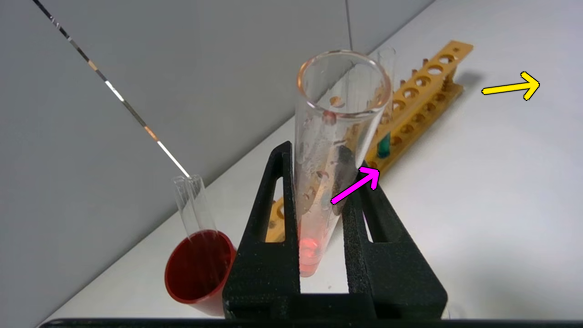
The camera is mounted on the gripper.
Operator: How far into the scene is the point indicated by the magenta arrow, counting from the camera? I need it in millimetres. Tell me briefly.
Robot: The point indicated by the magenta arrow sits about 420 mm away.
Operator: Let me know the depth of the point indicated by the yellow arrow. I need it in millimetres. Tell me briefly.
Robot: Depth: 460 mm.
